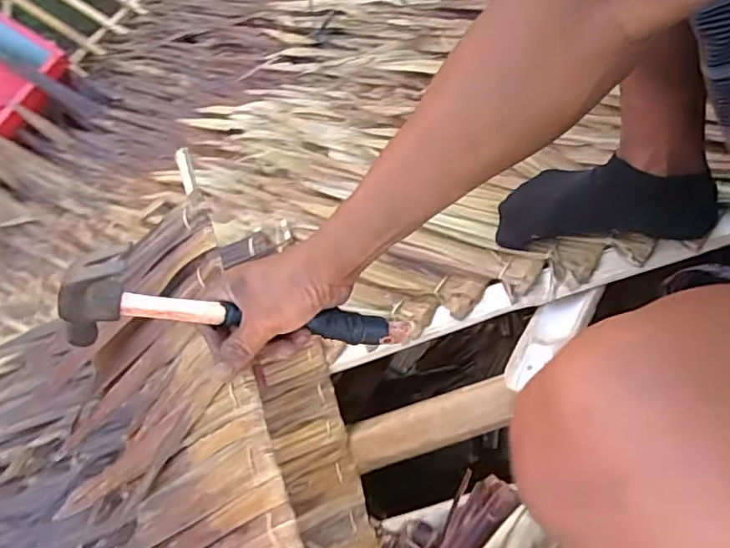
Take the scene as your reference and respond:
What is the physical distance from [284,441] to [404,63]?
618 mm

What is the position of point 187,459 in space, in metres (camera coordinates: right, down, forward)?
(-0.149, 0.156, 0.478)

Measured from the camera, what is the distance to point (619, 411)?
205mm

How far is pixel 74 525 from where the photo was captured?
2.527 ft

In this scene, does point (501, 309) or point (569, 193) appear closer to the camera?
point (569, 193)

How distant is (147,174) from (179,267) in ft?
2.50

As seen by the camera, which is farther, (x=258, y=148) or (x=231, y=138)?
(x=231, y=138)

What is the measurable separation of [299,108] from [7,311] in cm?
67.9

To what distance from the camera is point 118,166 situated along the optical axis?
122.9cm

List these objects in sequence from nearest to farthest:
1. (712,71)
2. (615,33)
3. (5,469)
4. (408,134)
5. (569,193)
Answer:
(615,33) → (408,134) → (712,71) → (569,193) → (5,469)

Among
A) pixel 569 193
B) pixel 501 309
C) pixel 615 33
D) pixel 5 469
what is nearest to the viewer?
pixel 615 33

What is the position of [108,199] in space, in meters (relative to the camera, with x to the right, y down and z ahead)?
(-0.533, -0.155, 1.178)

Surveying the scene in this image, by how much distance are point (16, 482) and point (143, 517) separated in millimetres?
410

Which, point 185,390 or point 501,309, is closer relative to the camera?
point 185,390

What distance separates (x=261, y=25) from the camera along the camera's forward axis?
49.24 inches

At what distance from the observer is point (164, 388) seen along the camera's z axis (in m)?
0.52

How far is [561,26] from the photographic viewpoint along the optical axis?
31.2cm

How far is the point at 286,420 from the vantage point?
0.72 meters

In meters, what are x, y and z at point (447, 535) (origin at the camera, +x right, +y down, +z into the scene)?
(0.090, 0.284, 0.618)

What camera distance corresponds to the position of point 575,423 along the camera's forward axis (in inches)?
8.48

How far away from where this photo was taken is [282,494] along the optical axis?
40.1 cm

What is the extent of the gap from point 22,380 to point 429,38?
850 millimetres

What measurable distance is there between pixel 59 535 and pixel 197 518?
44.6cm
